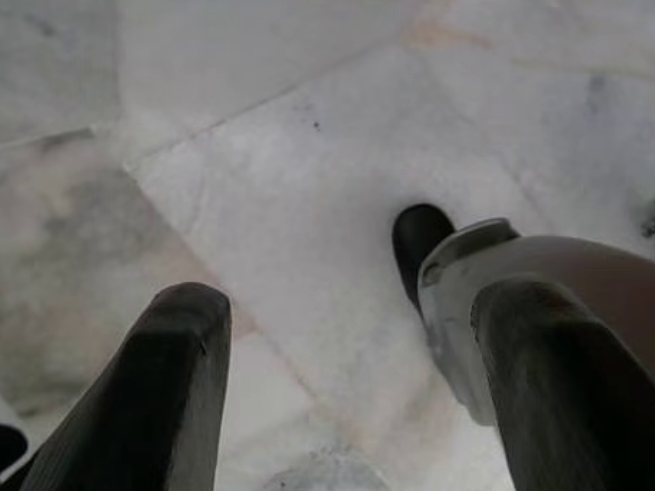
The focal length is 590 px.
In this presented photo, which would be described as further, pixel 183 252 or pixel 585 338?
pixel 183 252

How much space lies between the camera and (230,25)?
0.609m

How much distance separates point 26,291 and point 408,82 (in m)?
0.487

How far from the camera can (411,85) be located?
60.7cm

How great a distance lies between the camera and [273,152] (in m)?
0.620

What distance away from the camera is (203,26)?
61.1cm

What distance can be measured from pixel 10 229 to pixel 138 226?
0.495 feet

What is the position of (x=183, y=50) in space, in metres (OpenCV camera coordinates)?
(-0.152, -0.206, 0.614)

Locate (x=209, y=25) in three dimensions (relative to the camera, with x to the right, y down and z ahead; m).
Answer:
(-0.124, -0.232, 0.610)

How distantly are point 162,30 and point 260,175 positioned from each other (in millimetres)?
185

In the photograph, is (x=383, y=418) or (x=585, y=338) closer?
(x=585, y=338)

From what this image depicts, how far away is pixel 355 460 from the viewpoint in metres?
0.651

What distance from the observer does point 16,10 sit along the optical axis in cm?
62.1

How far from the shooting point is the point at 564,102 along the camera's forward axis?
602mm

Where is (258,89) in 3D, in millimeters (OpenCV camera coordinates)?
(-73, -165, 615)

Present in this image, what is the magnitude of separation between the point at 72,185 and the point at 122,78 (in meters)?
0.131

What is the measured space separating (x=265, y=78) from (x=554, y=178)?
321 mm

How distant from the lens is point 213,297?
0.307 ft

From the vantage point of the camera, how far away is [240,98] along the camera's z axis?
0.616m

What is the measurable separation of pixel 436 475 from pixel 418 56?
1.504ft
